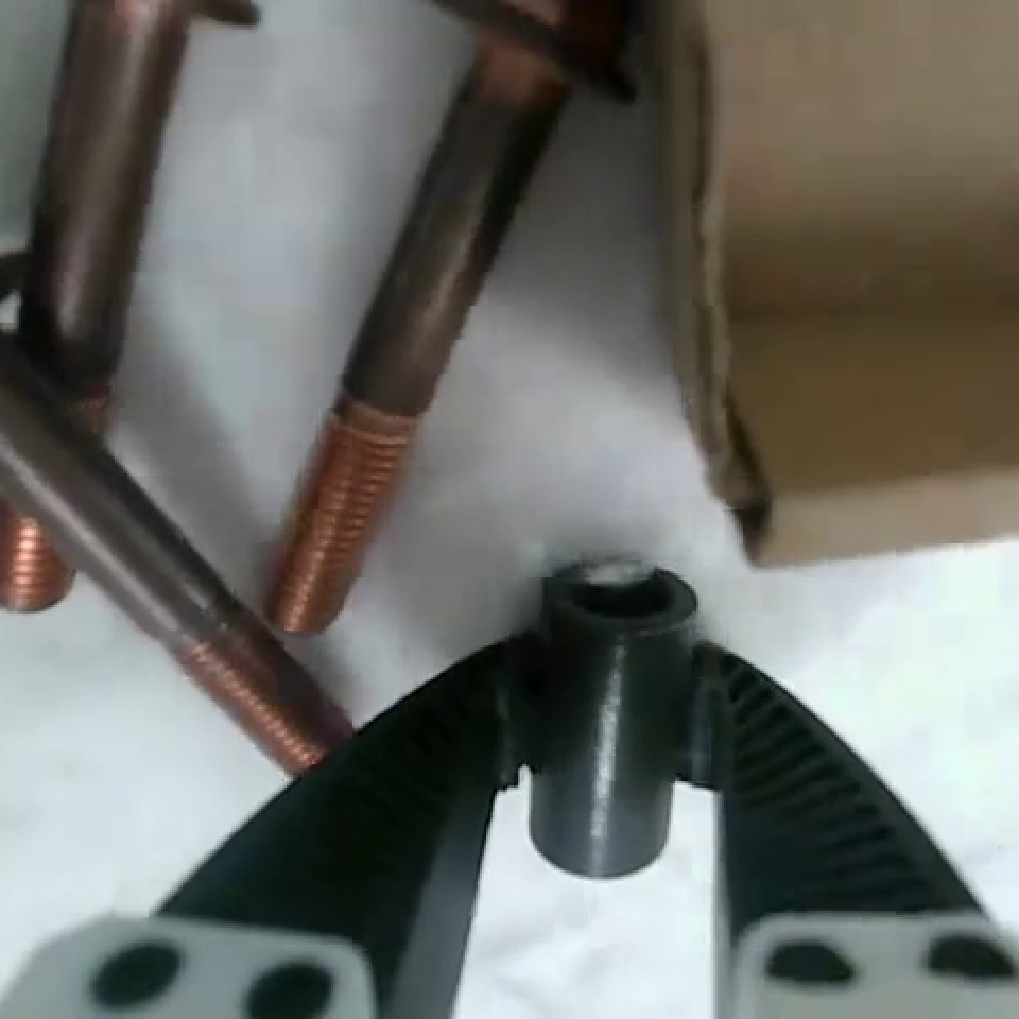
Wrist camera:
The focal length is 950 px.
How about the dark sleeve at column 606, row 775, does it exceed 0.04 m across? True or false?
False.
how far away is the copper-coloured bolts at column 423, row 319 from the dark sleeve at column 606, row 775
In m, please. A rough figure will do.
roughly 0.06 m
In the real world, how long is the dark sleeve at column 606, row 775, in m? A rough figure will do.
Around 0.04 m, longest side.
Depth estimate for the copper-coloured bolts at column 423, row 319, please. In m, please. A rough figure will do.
Maybe 0.10 m.
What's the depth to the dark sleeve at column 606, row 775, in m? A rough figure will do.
The camera is 0.11 m from the dark sleeve at column 606, row 775.
